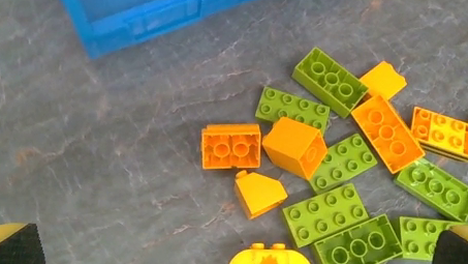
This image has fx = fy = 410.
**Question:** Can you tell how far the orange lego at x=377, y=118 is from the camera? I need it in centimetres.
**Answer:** 36.0 cm

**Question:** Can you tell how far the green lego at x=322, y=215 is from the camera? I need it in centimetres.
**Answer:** 32.2 cm

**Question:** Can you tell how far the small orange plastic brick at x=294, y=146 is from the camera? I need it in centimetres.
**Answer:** 32.2 cm

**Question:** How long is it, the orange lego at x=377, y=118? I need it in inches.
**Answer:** 2.5 in

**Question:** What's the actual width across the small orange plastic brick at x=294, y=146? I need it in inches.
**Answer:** 2.0 in

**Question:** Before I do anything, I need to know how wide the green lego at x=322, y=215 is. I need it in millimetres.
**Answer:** 30 mm

